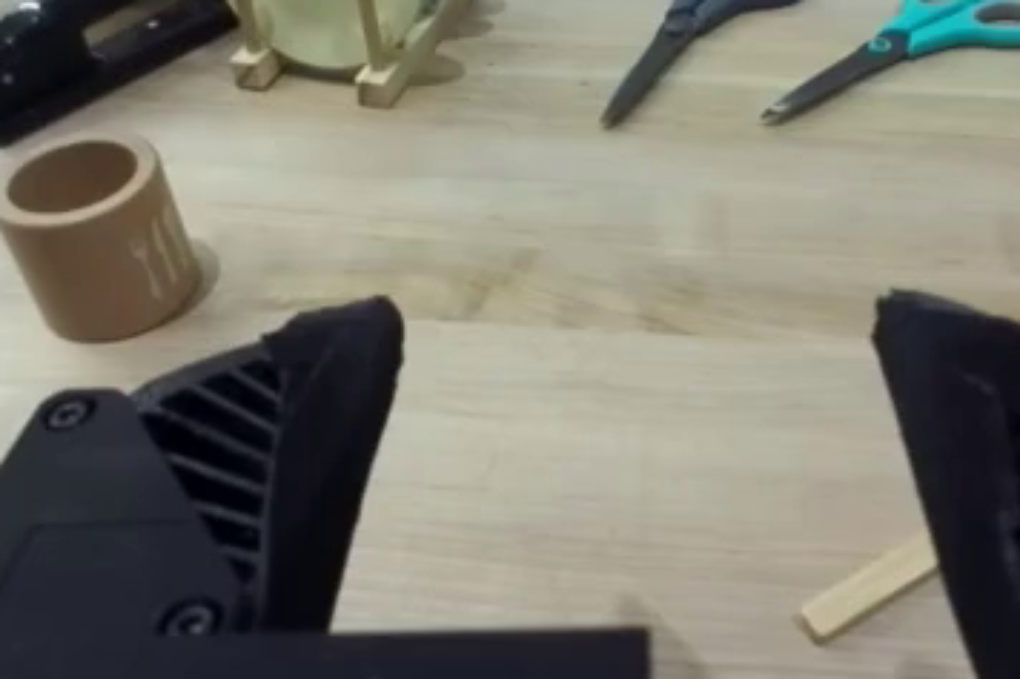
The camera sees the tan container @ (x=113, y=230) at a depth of 0.372 m.
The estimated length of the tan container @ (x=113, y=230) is 0.080 m.
